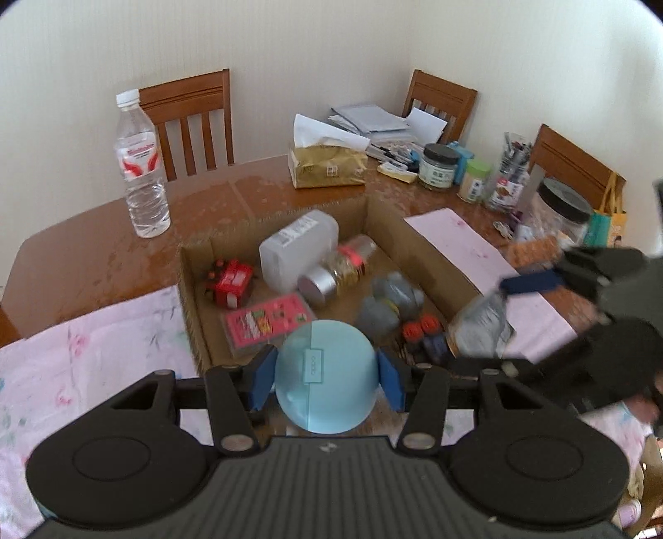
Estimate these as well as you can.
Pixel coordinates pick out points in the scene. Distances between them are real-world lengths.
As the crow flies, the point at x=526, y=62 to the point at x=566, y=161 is 41.8 cm.
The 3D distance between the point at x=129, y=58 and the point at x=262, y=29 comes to 50.6 cm.
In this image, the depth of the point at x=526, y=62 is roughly 76.4 cm.
